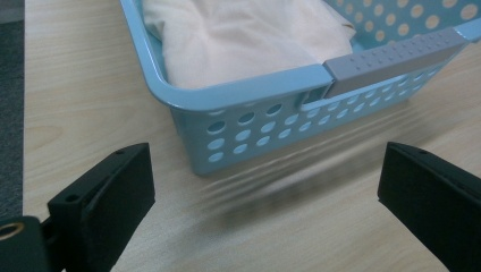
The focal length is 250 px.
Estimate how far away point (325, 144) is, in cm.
17.9
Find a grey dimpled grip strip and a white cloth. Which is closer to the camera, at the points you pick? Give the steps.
Grey dimpled grip strip: pixel (363, 68), depth ≈ 10.0 cm
White cloth: pixel (233, 40), depth ≈ 19.8 cm
Depths: 10.0 < 19.8
Closer: grey dimpled grip strip
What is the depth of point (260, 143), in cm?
15.0
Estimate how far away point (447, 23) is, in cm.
17.2
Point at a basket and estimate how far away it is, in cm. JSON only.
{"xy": [241, 118], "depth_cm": 11.8}
